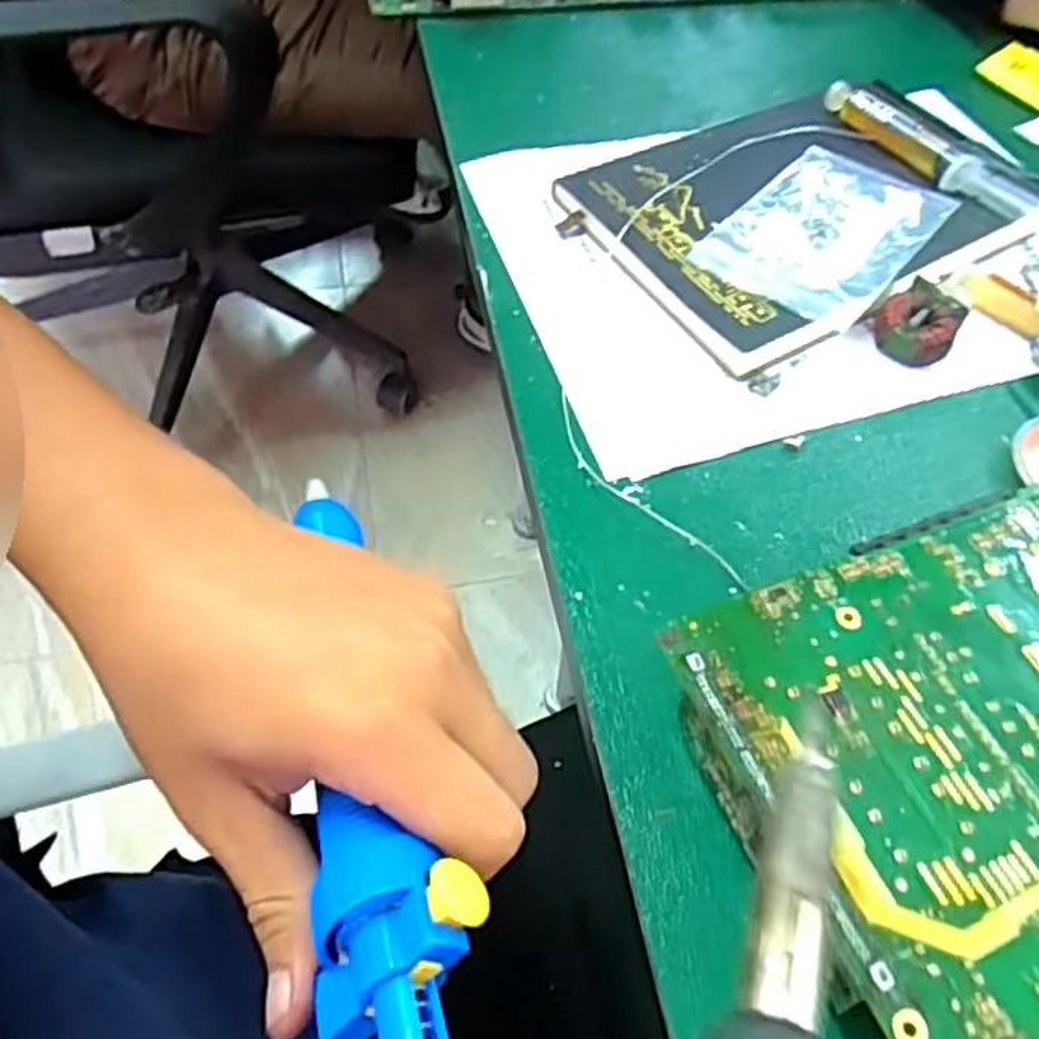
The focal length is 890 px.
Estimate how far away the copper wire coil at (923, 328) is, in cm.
38.8
